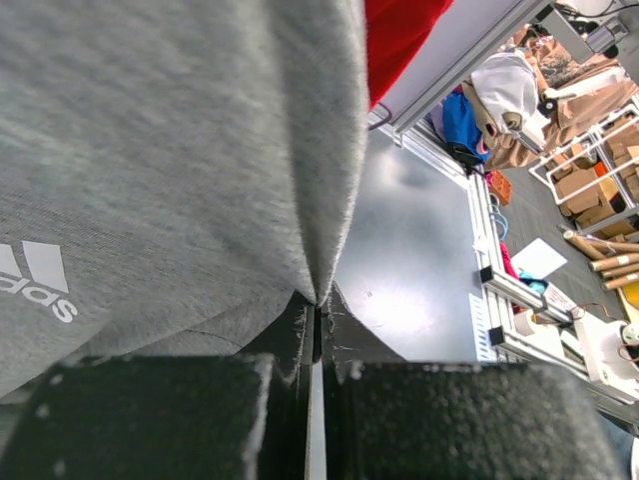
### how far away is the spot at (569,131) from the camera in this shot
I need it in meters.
approximately 1.300 m

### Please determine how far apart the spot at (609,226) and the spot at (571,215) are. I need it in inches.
approximately 12.4 in

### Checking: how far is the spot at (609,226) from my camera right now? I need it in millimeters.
approximately 3496 mm

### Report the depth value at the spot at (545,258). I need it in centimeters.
approximately 244.0 cm

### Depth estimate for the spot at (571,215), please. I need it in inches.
approximately 144.9 in

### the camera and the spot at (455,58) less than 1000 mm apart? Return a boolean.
true

